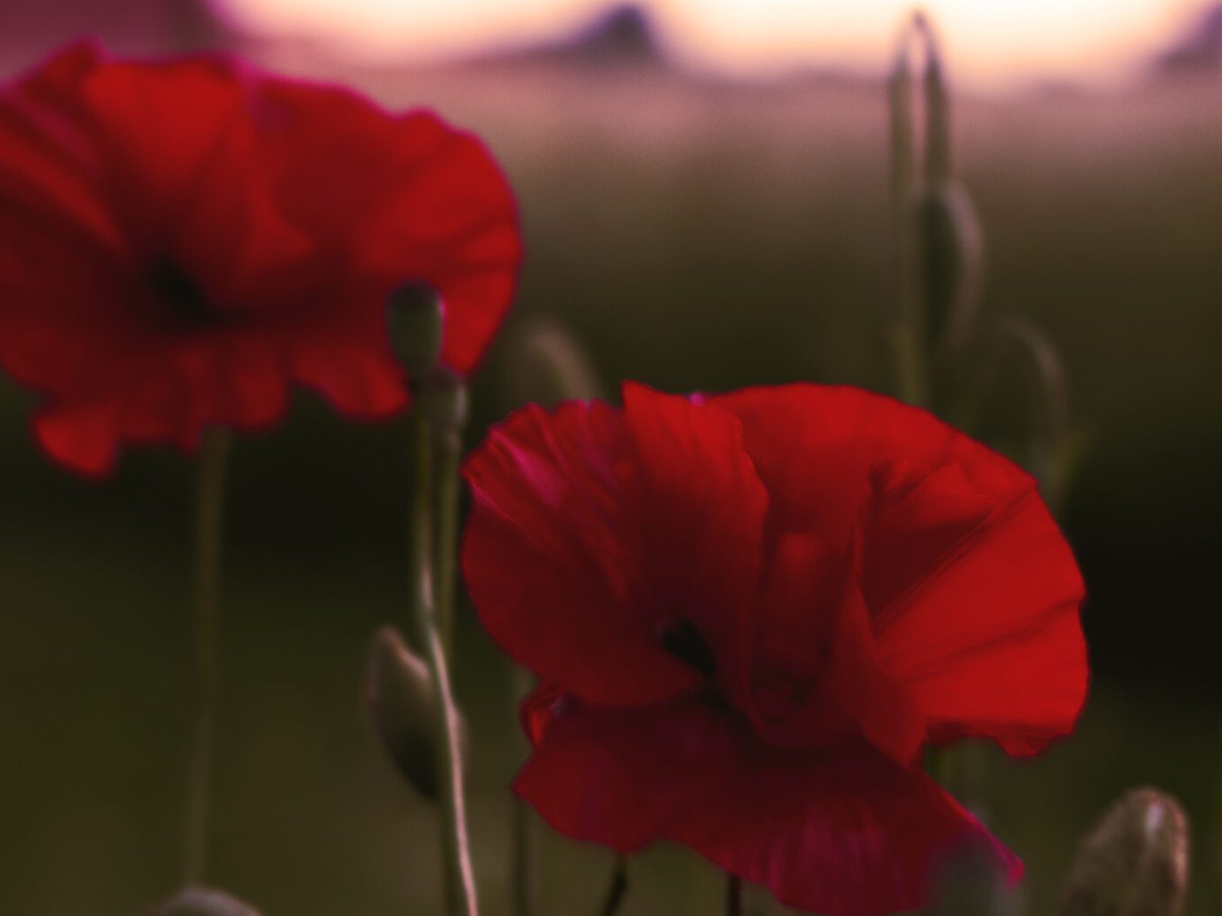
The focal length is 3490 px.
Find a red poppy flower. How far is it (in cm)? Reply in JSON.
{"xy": [772, 627], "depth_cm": 39.2}
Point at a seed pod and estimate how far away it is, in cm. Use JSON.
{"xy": [1123, 891], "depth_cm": 36.5}
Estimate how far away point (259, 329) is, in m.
0.51
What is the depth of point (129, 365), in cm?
50.5
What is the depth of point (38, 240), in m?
0.51
